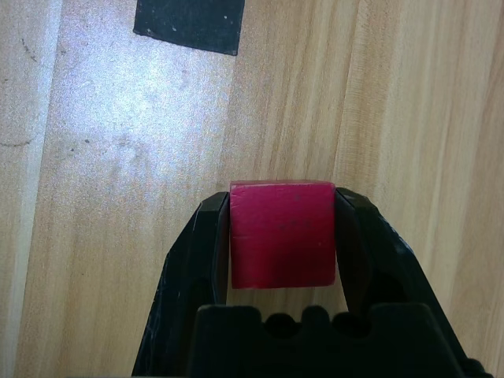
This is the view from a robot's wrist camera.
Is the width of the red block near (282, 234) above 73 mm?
nope
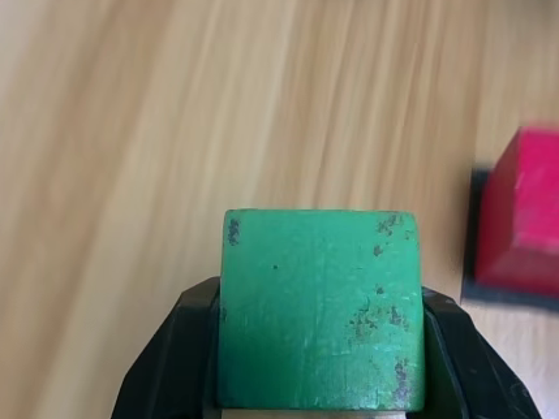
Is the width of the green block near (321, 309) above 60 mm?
nope
